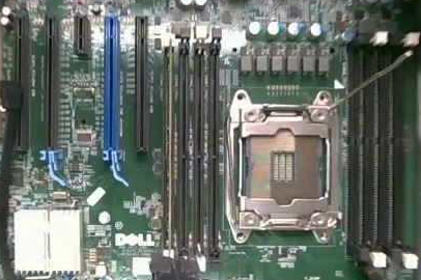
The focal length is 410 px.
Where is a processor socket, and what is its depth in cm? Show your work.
Position in the image: (283, 165)
Opposite edges: (283, 105), (283, 229)
Apparent size = 229 - 105 = 124 px
Actual size: about 8.3 cm
Distance from the camera = focal length * actual size / apparent size = 410 * 8.3 / 124 = 27.4 cm
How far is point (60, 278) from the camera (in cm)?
27.8
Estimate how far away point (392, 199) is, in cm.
27.5
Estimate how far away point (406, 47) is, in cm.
27.0
